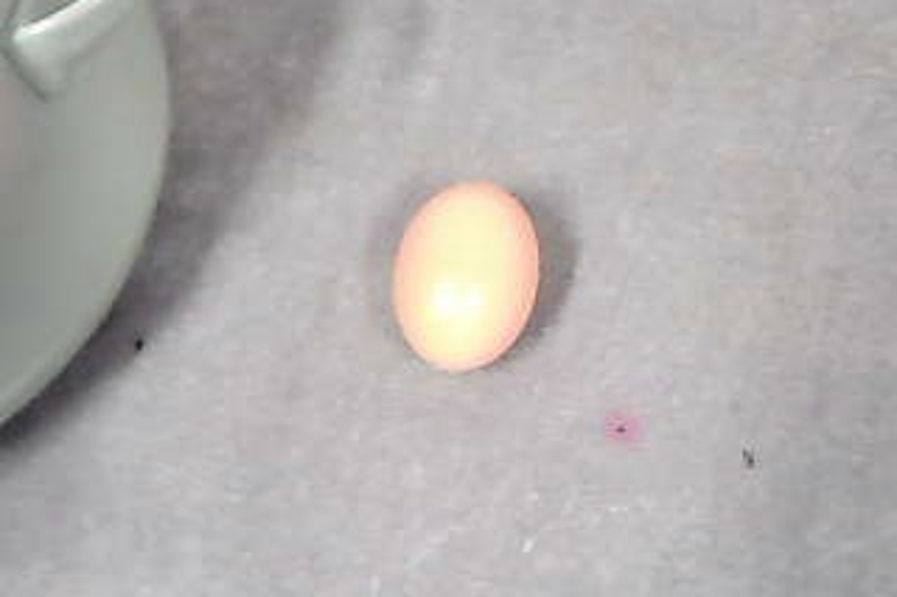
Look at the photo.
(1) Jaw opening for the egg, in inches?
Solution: 1.6 inches
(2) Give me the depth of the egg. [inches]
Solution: 14.2 inches
